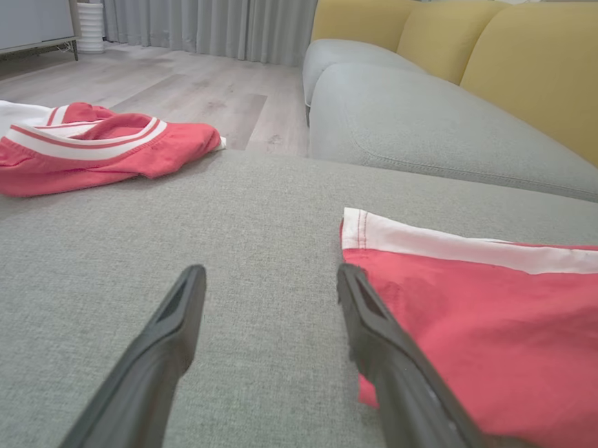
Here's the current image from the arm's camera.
(1) distance pixel (x=292, y=435) and pixel (x=213, y=52)
Options: 269 centimeters | 386 centimeters | 188 centimeters | 131 centimeters
Solution: 386 centimeters
(2) distance pixel (x=484, y=82) and pixel (x=262, y=23)
Options: 123 centimeters | 263 centimeters
Solution: 263 centimeters
(3) distance pixel (x=275, y=257) and pixel (x=207, y=249)
Options: 3 centimeters | 5 centimeters
Solution: 5 centimeters
(4) Is pixel (x=262, y=23) nearer the camera than pixel (x=484, y=82), or is it the reverse?
Options: pixel (x=262, y=23) | pixel (x=484, y=82)
Solution: pixel (x=484, y=82)
(5) Please tell me the depth of pixel (x=275, y=257) as seen from the camera.
Options: 50 centimeters | 24 centimeters
Solution: 24 centimeters
